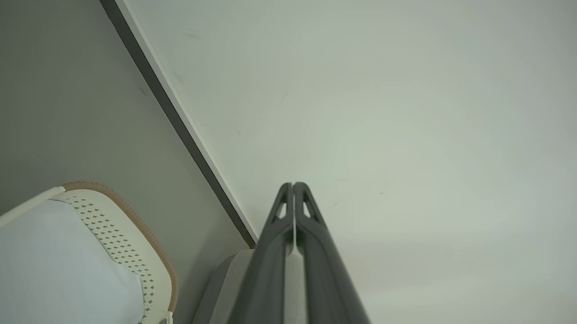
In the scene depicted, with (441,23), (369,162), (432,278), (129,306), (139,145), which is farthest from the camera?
(432,278)

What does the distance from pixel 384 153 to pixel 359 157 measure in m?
0.077

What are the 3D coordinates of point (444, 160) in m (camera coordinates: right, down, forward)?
(0.477, -0.033, 0.675)

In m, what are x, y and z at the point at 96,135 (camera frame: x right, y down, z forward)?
(-0.426, -0.078, 0.472)

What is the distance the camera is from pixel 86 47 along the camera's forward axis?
0.474m

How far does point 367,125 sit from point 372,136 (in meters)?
0.040

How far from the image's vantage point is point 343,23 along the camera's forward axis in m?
0.507

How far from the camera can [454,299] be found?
108.7cm

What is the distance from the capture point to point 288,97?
618mm

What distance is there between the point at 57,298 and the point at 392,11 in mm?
827

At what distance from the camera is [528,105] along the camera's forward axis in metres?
0.555

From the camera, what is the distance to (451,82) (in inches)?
21.69

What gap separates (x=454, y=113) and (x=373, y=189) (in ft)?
1.058

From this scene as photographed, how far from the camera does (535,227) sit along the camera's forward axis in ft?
2.541

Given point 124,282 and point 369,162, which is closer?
point 124,282

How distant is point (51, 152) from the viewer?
386 millimetres

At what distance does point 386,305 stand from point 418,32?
128.0 cm

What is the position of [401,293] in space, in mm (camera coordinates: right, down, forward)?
(572, 628, 1109)

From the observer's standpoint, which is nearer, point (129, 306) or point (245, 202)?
point (129, 306)

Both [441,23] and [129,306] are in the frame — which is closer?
[129,306]

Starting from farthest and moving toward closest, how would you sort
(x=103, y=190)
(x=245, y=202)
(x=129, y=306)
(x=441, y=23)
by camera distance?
(x=245, y=202), (x=441, y=23), (x=129, y=306), (x=103, y=190)

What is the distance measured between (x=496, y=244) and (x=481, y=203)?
0.261 metres

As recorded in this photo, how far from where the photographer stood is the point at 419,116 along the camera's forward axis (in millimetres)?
608
